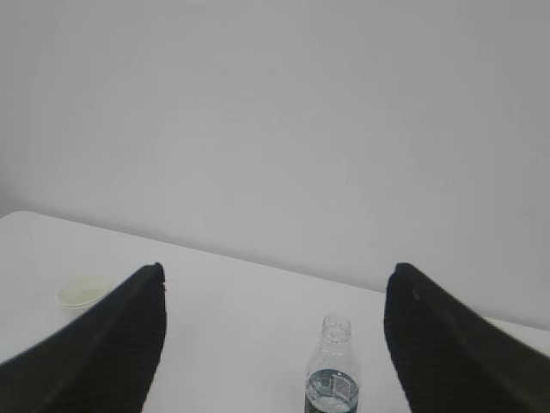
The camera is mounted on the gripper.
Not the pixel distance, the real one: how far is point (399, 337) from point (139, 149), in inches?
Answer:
Just about 31 inches.
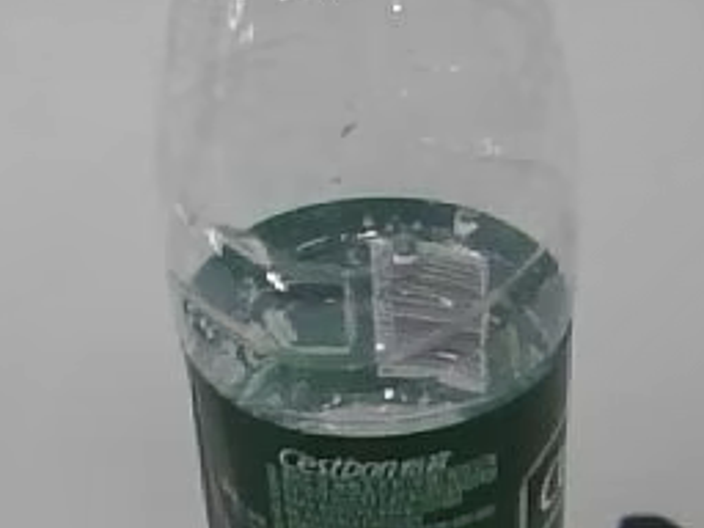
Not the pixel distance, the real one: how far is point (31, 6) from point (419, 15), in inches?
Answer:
Just about 6 inches.
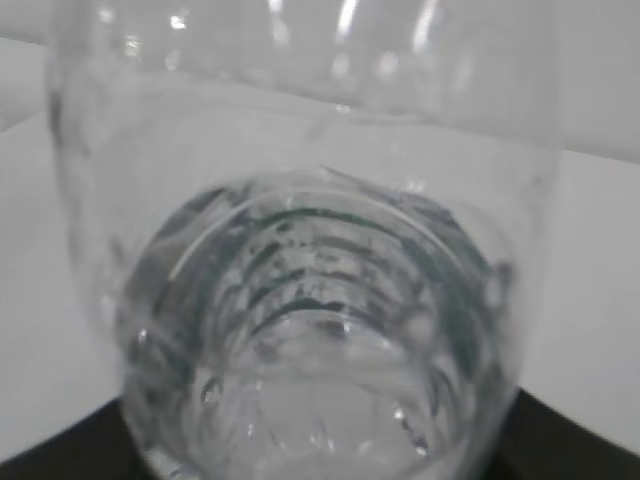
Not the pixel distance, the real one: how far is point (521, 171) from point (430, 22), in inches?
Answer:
Just about 5 inches.
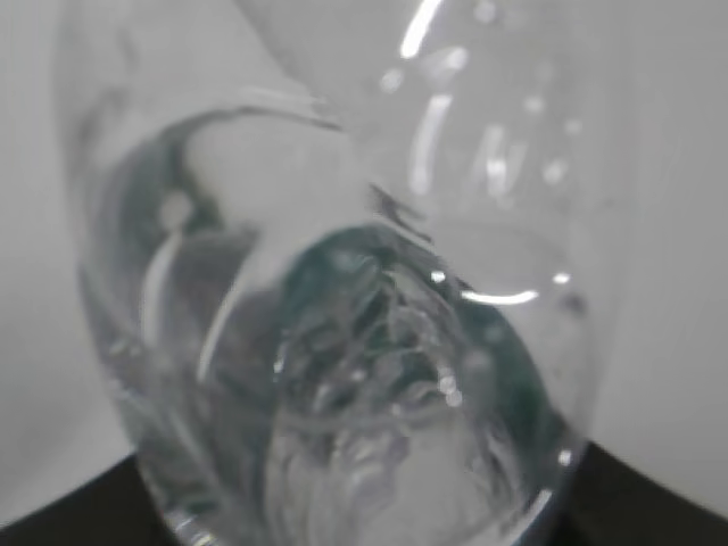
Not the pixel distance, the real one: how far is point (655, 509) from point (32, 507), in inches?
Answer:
Just about 7 inches.
